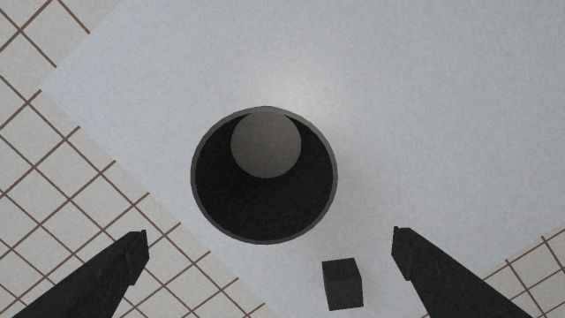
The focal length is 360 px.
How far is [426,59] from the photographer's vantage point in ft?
0.922

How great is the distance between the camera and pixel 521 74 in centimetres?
28.7

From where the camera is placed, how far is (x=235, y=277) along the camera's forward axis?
0.338 meters

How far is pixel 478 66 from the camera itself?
0.931ft

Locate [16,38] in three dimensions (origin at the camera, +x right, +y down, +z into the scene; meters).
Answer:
(-0.196, -0.089, 0.268)

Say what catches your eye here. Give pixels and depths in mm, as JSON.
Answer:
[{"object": "block", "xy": [342, 283], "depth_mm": 307}, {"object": "cup", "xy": [264, 175], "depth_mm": 302}]

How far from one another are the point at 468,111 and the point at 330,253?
168 millimetres

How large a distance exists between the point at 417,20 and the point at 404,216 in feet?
0.534

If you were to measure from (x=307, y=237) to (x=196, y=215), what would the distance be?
100mm

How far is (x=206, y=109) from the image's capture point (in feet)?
0.944

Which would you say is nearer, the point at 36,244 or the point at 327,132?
the point at 327,132

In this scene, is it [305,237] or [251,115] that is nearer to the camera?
[251,115]

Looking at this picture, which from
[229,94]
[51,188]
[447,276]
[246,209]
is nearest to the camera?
[447,276]

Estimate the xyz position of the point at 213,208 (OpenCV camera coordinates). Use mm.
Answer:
(-45, 32, 235)

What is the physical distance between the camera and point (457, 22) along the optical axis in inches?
10.75

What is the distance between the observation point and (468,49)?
280mm

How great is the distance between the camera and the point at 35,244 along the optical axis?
0.321 meters

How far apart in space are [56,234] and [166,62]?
0.182 m
